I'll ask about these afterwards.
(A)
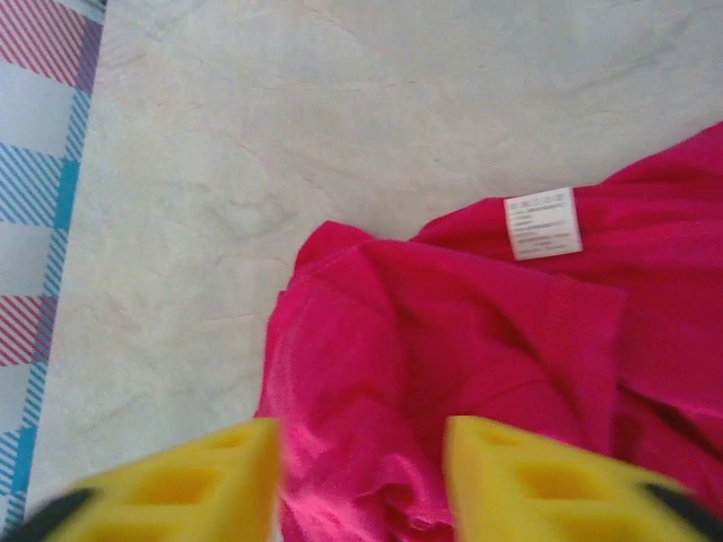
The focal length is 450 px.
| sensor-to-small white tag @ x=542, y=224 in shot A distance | 21 centimeters |
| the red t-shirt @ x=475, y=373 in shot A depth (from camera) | 18 centimeters |
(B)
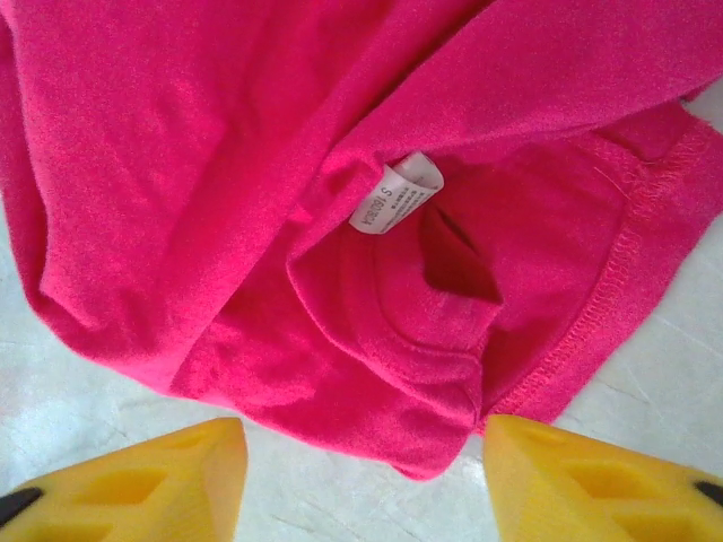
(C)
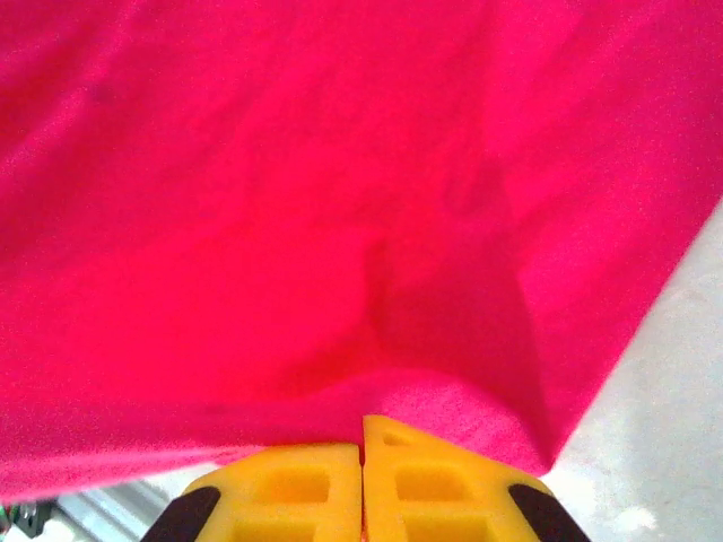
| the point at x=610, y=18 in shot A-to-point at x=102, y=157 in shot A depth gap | 25 centimeters |
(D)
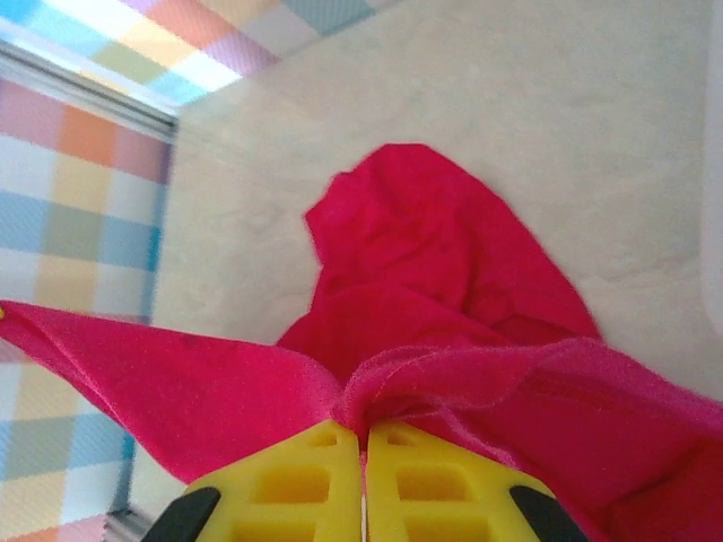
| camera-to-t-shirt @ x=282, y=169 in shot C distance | 23 centimeters |
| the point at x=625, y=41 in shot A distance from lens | 22 centimeters |
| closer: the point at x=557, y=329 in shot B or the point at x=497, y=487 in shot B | the point at x=497, y=487 in shot B |
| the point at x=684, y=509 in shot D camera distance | 26 centimeters |
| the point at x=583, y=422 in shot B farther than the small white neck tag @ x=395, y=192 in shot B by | 3 centimeters |
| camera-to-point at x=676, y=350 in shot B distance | 15 centimeters |
